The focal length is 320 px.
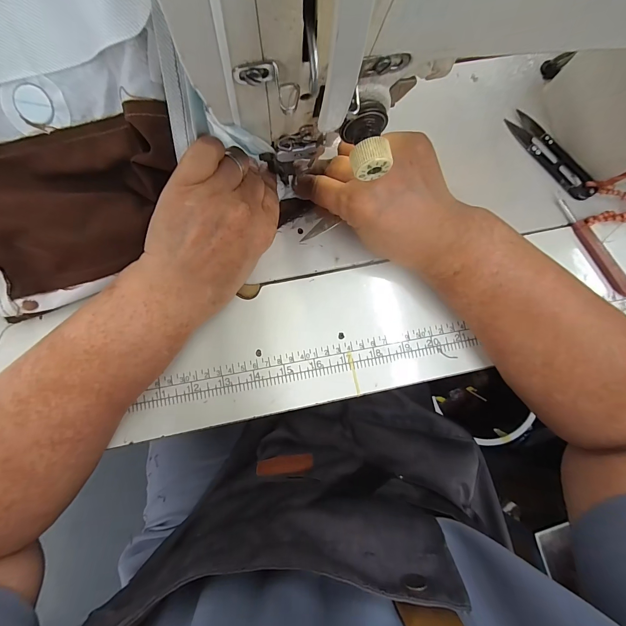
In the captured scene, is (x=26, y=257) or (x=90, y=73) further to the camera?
(x=26, y=257)

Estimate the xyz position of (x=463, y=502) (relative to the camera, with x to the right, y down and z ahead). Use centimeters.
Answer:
(18.9, 23.7, 39.6)

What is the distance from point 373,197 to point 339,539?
229mm

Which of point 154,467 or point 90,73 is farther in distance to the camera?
point 154,467

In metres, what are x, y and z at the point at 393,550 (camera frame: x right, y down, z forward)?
(0.052, 0.154, 0.205)

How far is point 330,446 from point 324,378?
20.9 centimetres

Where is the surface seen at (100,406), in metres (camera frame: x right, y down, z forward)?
(-0.136, 0.059, 0.202)

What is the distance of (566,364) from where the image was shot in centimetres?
21.4

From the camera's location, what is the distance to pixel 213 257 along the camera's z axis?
0.683 feet

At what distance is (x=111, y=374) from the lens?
199mm

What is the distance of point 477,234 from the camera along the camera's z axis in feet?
0.730

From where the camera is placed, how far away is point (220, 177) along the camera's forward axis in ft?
0.647

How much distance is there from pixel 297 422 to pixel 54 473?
0.297 metres

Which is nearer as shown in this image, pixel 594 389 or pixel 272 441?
pixel 594 389

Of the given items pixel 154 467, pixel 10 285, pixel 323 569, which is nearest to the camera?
pixel 323 569

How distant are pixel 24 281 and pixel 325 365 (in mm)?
230

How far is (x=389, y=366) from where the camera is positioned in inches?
10.40

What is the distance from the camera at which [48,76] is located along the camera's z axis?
18.9 cm

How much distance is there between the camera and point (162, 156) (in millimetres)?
188

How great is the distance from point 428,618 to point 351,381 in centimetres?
14.4

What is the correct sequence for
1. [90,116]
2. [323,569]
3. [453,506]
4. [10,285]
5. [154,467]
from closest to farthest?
[323,569] < [90,116] < [10,285] < [453,506] < [154,467]

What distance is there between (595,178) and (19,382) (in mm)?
466

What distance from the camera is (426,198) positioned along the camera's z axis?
221 mm
